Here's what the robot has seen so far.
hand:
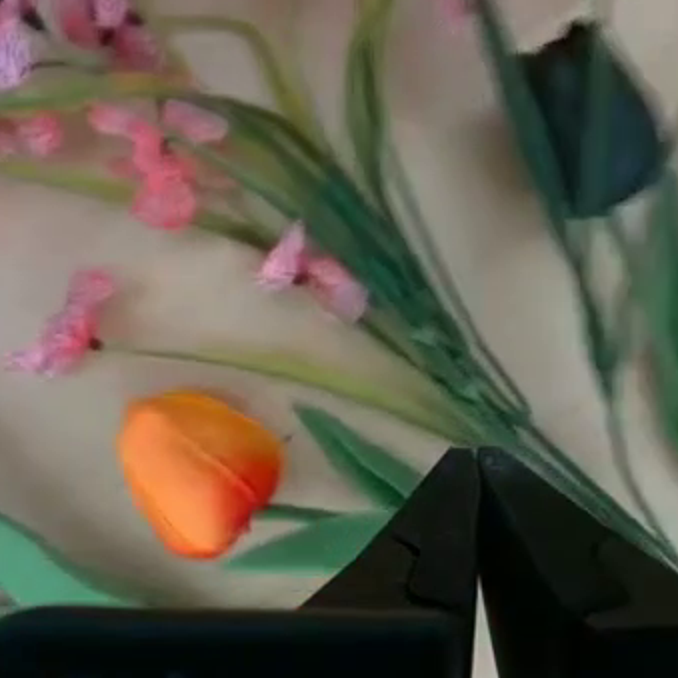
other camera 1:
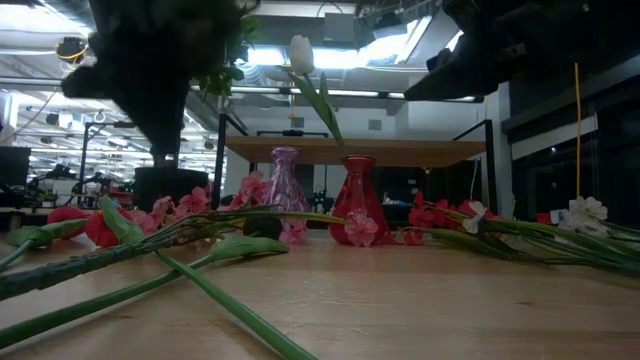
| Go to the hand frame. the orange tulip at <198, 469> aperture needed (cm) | 4 |
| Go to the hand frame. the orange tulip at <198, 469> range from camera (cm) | 17 |
